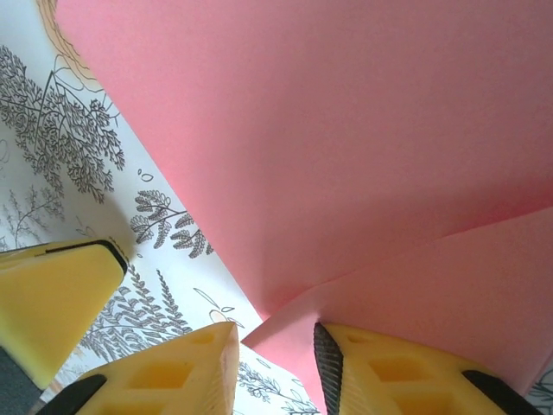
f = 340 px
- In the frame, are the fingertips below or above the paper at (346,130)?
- The fingertips appear below the paper at (346,130) in the frame.
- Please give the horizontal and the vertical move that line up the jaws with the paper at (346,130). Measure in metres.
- For the TCP to aim directly at the paper at (346,130), the required in-plane correction is 0.012 metres to the right and 0.058 metres up.
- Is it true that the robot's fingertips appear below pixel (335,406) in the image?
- No.
